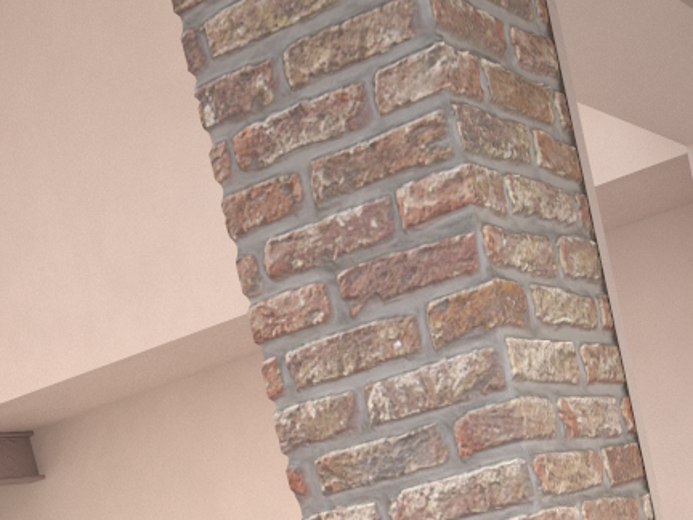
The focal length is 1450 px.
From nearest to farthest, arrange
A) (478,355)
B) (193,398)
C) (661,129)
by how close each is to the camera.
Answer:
(478,355)
(661,129)
(193,398)

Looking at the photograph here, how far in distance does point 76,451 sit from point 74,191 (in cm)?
134

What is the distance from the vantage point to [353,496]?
2147 millimetres

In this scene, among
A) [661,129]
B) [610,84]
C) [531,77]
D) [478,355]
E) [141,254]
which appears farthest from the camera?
[141,254]

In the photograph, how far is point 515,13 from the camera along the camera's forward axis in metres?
2.39

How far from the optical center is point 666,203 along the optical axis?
4.93 metres

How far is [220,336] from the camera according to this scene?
5.39 metres

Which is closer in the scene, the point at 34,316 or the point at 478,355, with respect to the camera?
the point at 478,355

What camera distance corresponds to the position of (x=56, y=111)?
5.57 meters

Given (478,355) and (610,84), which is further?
(610,84)

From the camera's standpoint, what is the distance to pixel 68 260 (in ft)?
18.1

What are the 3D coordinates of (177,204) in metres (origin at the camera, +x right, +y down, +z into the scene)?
(-0.56, -0.17, 5.28)

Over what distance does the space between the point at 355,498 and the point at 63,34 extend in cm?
369

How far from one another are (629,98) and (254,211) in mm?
1673

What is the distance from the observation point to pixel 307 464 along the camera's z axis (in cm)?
220

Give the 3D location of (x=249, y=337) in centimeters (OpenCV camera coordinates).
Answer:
(-36, 28, 555)

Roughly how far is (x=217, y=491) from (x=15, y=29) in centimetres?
177

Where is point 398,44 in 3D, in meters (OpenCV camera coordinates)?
(0.07, -0.27, 2.15)

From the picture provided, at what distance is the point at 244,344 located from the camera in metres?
5.66

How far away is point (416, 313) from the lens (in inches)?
83.1

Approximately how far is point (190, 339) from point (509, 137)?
127 inches

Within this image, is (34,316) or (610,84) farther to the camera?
(34,316)

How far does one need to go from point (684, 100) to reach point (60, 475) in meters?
3.57
